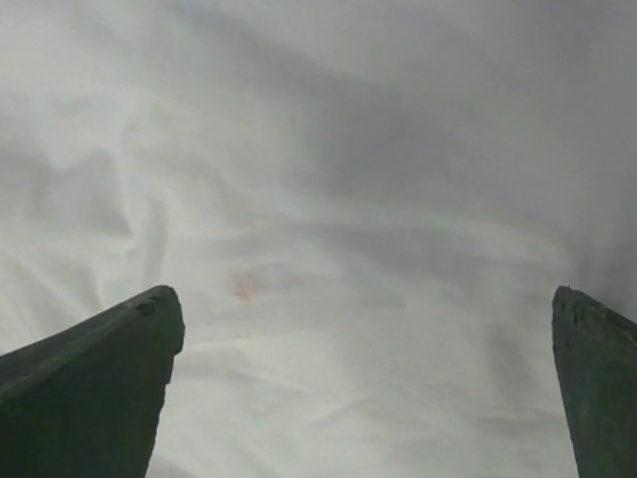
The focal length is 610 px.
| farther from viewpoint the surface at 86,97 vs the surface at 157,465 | surface at 157,465 |
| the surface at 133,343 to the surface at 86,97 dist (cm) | 10.6 |
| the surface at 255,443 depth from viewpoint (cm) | 23.5 |
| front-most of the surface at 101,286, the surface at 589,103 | surface at 589,103 |
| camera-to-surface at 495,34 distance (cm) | 13.2 |
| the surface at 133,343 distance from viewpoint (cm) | 12.7 |
